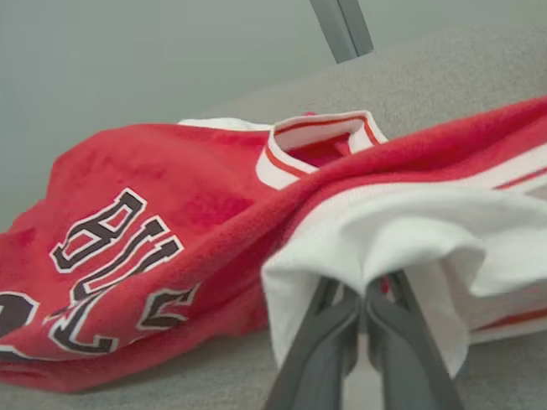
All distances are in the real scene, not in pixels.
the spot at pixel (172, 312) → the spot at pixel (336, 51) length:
586 mm
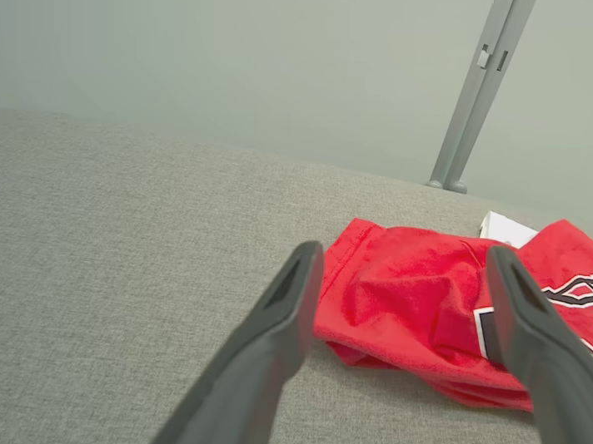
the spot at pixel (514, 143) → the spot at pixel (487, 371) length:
632 mm
